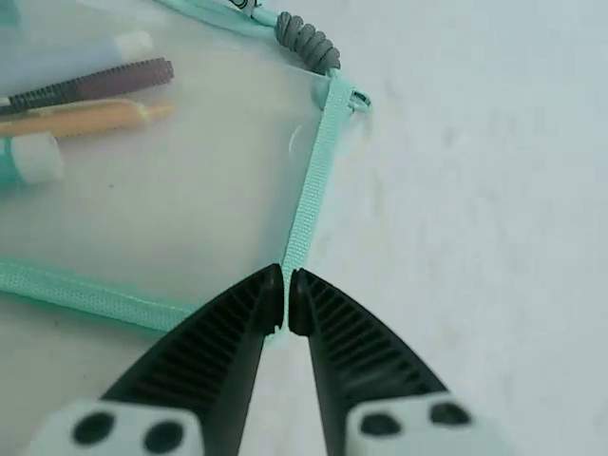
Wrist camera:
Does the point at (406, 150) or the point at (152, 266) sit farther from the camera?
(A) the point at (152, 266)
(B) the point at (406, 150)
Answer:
B
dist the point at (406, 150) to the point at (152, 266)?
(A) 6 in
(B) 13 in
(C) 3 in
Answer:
A
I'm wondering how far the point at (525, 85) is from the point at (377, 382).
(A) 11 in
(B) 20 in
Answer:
A
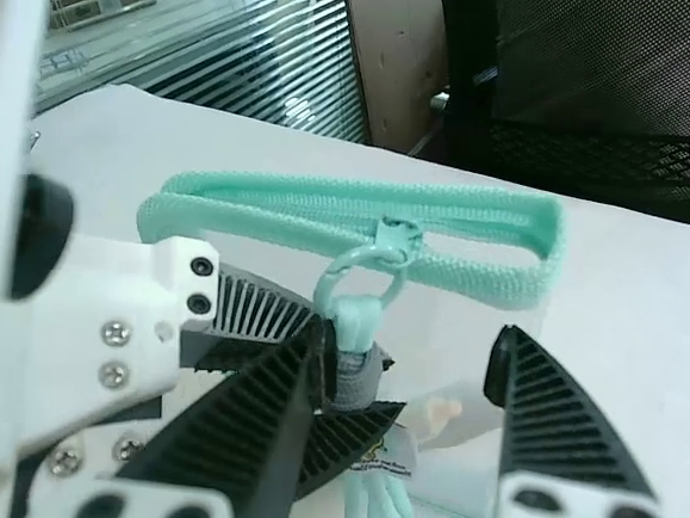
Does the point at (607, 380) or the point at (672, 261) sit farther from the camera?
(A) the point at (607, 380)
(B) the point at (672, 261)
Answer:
B
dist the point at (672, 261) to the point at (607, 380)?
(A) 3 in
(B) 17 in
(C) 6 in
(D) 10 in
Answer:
C
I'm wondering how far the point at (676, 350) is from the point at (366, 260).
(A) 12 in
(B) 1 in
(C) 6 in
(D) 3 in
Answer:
A
